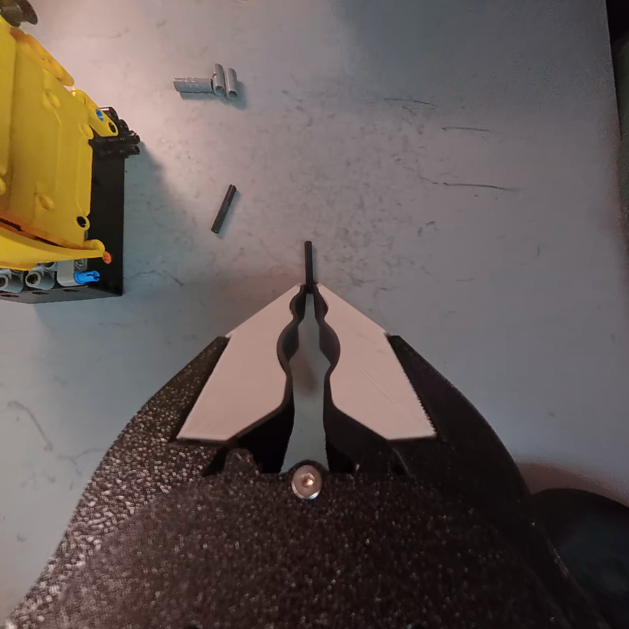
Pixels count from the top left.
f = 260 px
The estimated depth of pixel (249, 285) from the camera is 157mm.
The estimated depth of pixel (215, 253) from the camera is 160mm.
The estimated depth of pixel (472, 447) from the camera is 62mm.
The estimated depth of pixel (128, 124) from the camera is 172mm.
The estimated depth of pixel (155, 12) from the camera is 181mm.
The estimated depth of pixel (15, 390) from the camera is 153mm.
